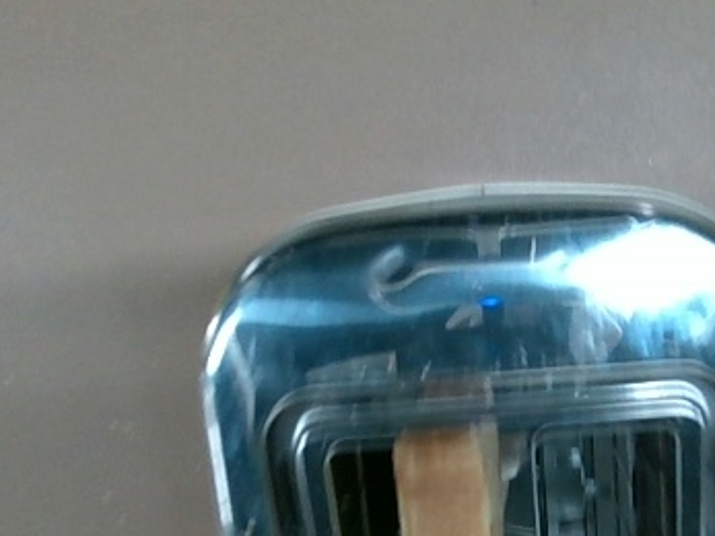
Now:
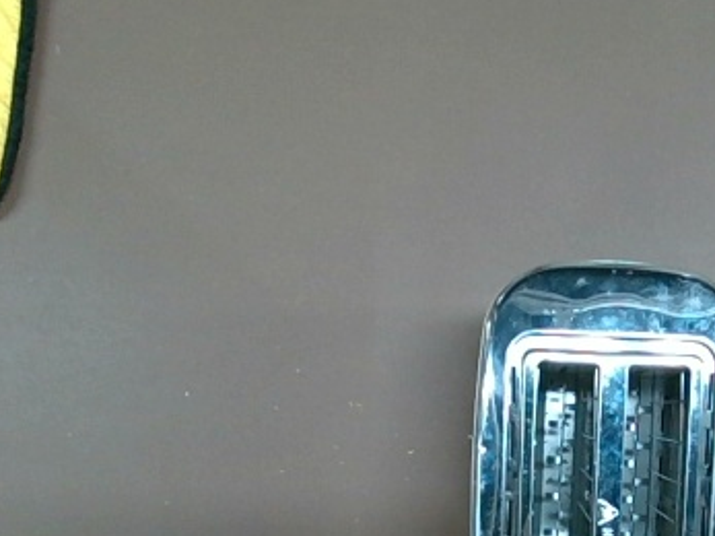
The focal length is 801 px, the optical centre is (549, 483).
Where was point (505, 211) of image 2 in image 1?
[312, 45]
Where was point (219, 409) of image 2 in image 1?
out of view
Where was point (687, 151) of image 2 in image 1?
out of view
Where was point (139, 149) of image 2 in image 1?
out of view
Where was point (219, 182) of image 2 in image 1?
out of view
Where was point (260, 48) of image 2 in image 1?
out of view
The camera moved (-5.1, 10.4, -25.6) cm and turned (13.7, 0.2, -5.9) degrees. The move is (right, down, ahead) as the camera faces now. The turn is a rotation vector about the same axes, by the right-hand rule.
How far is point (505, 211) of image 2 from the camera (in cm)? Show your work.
Match in image 1: (312, 45)
Lens distortion: small
With the camera's turn undone = (312, 45) rotated by (-13.7, -0.2, 5.9) degrees = (364, 249)
Disparity in x = 364 - 505 = -141 px
Pixels from centre = 364 - 549 = -185 px
Depth = (focal length × move right - pixels from centre × move ahead) / disparity = (801 × (-5.1) - (-185) × (-25.6)) / (-141) = (-4085.1 - 4736) / (-141) = -8821.1 / (-141) = 62.6 cm
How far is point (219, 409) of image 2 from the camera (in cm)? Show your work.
Match in image 1: out of view, so can't triangulate
Estimated depth ≈ 63.1 cm
